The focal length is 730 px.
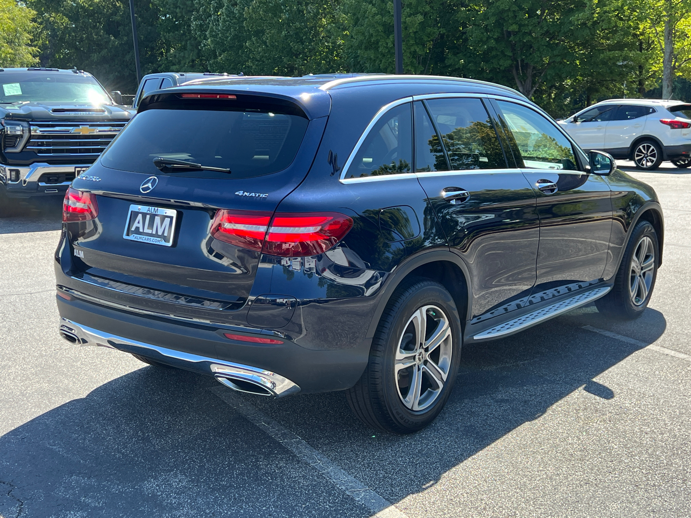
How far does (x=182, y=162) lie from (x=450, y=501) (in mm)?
1969

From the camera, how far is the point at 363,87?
12.4 ft

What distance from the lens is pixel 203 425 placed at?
3.83 metres

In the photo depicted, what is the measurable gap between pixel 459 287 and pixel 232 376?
1.45 m

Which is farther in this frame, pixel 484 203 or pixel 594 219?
pixel 594 219

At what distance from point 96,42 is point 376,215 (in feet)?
190

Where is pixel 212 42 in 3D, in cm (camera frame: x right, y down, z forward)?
(-791, -1287, 4356)

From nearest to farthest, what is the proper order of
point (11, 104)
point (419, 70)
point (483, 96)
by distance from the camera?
point (483, 96), point (11, 104), point (419, 70)

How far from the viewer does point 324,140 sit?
340 centimetres

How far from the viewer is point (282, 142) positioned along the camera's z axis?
11.2 ft

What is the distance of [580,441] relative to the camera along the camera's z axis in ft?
12.0

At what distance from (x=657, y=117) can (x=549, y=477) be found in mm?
16549

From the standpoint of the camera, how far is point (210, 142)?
3533 mm

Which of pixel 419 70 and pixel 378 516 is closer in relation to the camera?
pixel 378 516

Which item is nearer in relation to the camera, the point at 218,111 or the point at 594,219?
the point at 218,111

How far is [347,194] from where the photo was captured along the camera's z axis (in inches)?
132

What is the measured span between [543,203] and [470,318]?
0.98m

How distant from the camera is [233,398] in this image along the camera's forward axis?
4.23m

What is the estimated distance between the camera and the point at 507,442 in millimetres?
3668

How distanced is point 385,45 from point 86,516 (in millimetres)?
32576

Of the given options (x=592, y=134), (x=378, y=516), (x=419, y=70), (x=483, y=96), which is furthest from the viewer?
(x=419, y=70)

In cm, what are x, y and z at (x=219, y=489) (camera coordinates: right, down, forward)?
(-55, 100, 319)

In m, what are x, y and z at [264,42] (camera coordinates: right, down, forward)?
(-4.58, -12.16, 41.16)
